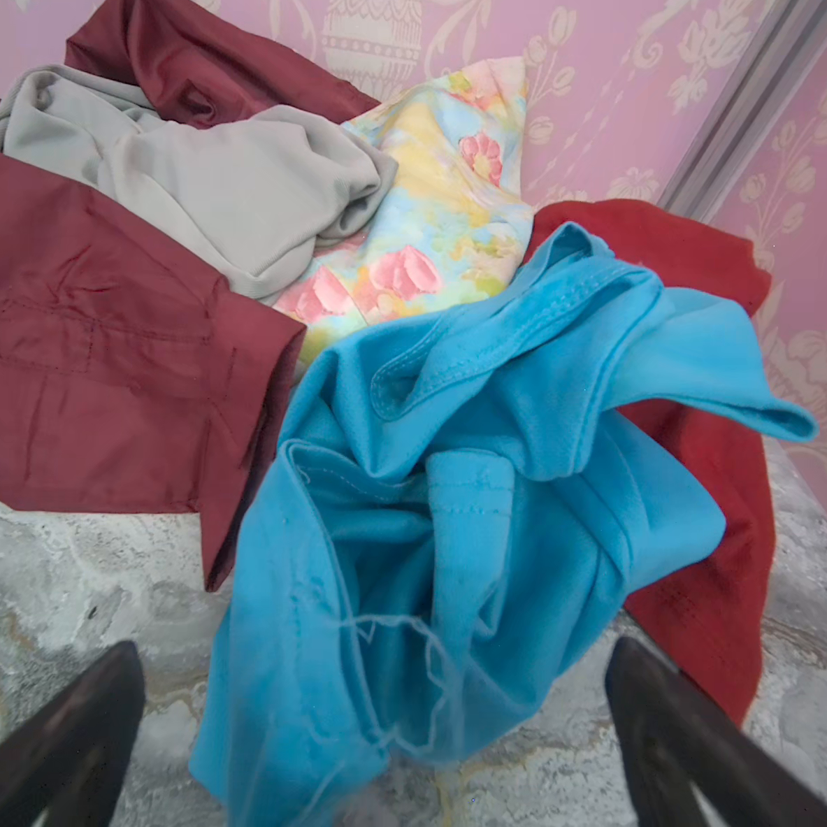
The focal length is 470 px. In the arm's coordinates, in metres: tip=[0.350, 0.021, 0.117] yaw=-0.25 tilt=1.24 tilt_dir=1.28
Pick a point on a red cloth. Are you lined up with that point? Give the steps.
Red cloth: pixel (700, 612)
Where the gripper would land if it went straight down: (364, 664)
Offset right in the image ≈ 0.160 m
Offset up in the image ≈ 0.051 m
Image right, in the arm's axes = (cos(yaw), sin(yaw)) = (cos(-0.25), sin(-0.25)) = (0.969, -0.247)
Image up, in the arm's axes = (-sin(yaw), cos(yaw)) = (0.247, 0.969)
Move = offset right · image right + offset up · image up = 0.160 · (0.969, -0.247) + 0.051 · (0.247, 0.969) = (0.168, 0.010) m
New position = tip + move = (0.350, 0.021) + (0.168, 0.010) = (0.518, 0.031) m
Length of the move = √(0.168² + 0.010²) = 0.168 m
Lined up (within 0.02 m)? 0.168 ≥ 0.02, so no
